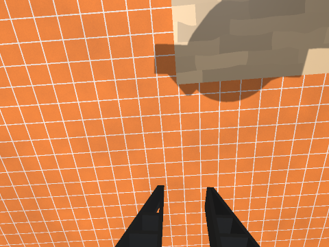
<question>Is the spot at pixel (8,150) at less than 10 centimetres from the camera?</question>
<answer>No</answer>
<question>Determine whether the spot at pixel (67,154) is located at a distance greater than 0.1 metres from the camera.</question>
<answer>Yes</answer>
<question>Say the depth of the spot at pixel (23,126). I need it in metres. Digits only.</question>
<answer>0.240</answer>
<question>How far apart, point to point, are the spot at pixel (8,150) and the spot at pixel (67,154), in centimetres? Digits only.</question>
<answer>5.3</answer>
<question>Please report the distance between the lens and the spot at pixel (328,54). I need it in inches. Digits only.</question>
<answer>8.2</answer>
